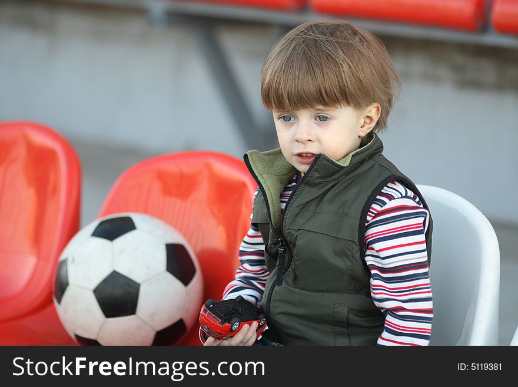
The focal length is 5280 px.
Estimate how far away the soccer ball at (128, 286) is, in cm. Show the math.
Edges: (53, 285), (203, 285)
Real size ≈ 16.5 cm
Apparent size = 203 - 53 = 150 px
Depth = focal length × real size / apparent size = 5280 × 16.5 / 150 = 580.8 cm
